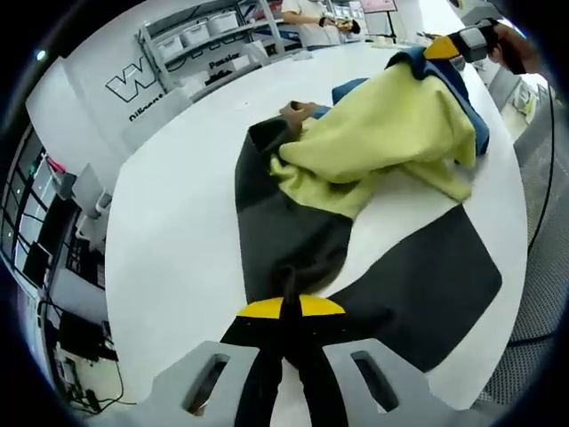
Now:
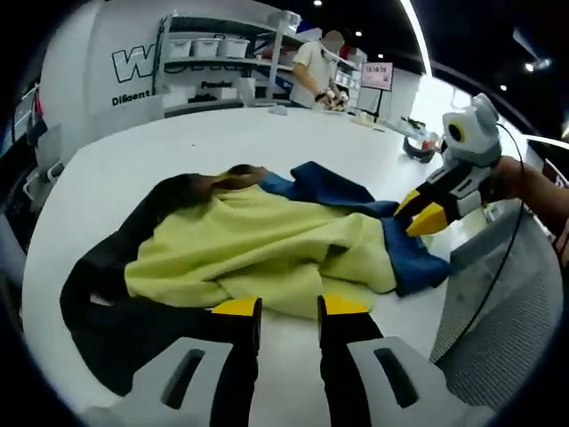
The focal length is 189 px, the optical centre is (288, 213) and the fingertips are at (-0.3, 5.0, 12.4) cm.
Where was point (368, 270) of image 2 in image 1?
[457, 144]
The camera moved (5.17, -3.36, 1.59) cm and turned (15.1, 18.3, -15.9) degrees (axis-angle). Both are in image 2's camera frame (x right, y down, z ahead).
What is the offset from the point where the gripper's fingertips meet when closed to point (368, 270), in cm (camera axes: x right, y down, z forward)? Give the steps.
Same point in image 1: (457, 144)
Lens distortion: too large to triangulate
Depth ≈ 16.9 cm
Right of the camera ≈ 7.9 cm
Down from the camera ≈ 5.7 cm
From the fingertips = (right, down, depth) - fingertips = (7.9, 5.7, 16.9) - (-0.3, 5.0, 12.4) = (8.2, 0.7, 4.5) cm
Would the fingertips close on that exact spot? no
